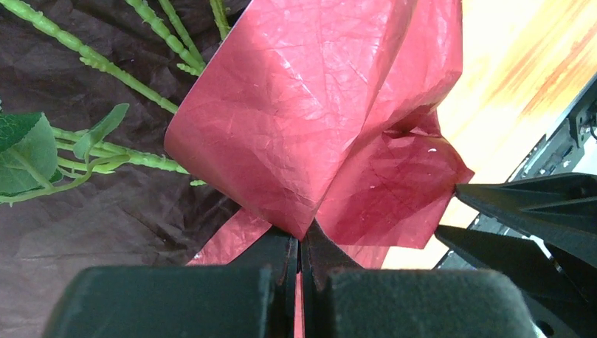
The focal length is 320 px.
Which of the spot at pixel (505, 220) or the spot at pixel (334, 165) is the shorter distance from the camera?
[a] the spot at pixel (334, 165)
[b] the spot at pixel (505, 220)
a
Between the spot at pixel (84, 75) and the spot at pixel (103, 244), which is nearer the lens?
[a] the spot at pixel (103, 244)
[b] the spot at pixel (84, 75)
b
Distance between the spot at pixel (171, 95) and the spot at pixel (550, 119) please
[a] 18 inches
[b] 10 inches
a
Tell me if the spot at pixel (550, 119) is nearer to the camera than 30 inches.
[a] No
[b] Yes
b
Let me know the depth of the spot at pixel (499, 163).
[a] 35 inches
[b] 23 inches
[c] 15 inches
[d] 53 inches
c
